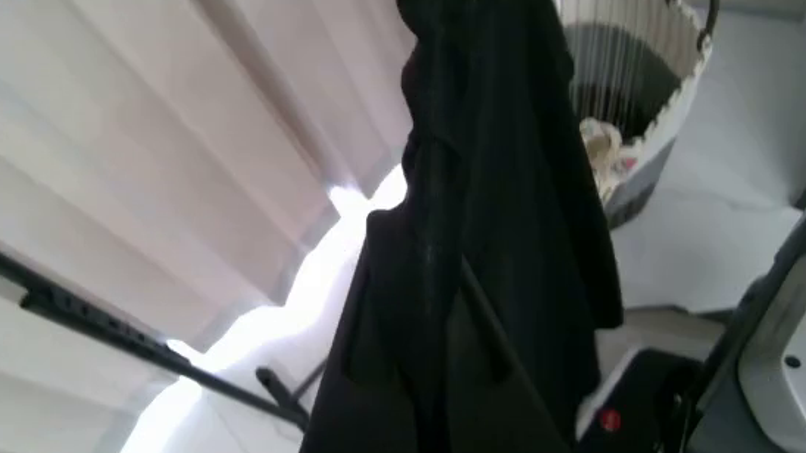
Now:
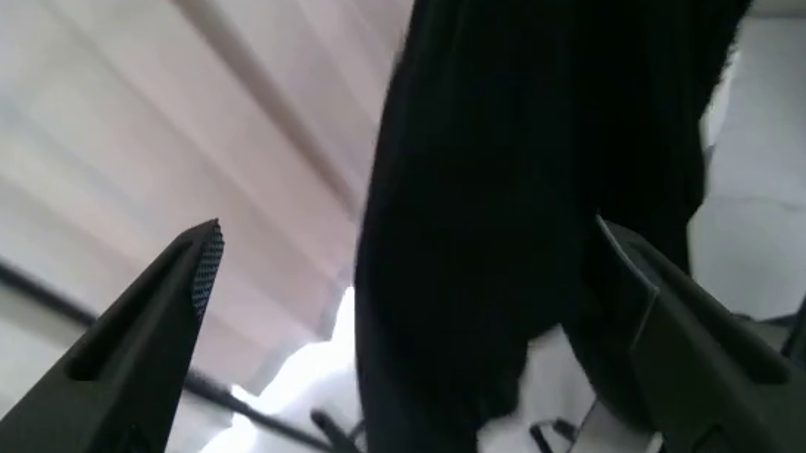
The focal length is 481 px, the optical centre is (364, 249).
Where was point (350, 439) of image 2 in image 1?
[294, 397]
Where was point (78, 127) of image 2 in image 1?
[15, 57]
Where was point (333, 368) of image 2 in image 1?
[286, 331]
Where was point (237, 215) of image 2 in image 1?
[195, 171]
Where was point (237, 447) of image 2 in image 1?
[181, 405]
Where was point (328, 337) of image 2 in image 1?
[282, 301]
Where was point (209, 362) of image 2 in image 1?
[156, 317]
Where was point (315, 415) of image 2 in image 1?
[260, 374]
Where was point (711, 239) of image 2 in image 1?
[662, 231]
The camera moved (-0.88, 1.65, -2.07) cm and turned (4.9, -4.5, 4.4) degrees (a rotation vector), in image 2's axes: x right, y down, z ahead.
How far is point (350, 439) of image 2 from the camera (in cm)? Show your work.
In image 1: (294, 397)
Lens distortion: small
Corrected for the turn = (294, 397) rotated by (-4.9, 4.5, -4.4) degrees = (344, 446)
Parallax in y = 446 − 439 = 7 px, too small to triangulate
Estimated depth ≈ 112.6 cm
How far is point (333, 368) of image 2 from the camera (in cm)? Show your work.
In image 1: (286, 331)
Lens distortion: small
Corrected for the turn = (286, 331) rotated by (-4.9, 4.5, -4.4) degrees = (331, 377)
Parallax in y = 377 − 368 = 9 px, too small to triangulate
Estimated depth ≈ 125.6 cm
